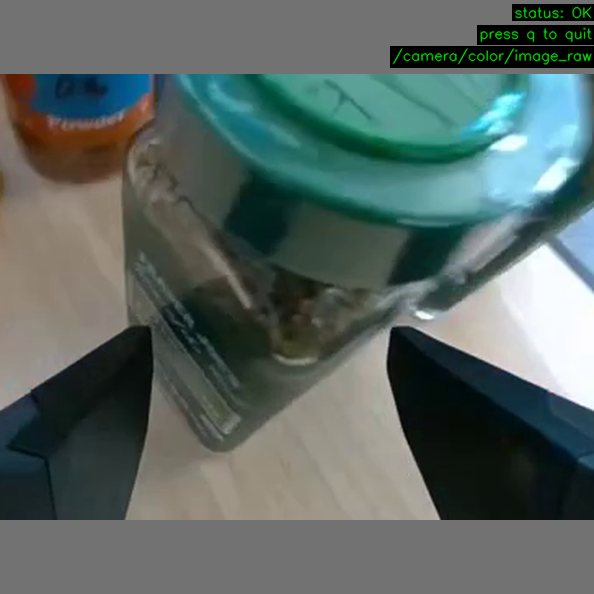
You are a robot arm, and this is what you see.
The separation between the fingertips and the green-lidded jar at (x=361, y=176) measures 0.064 m.
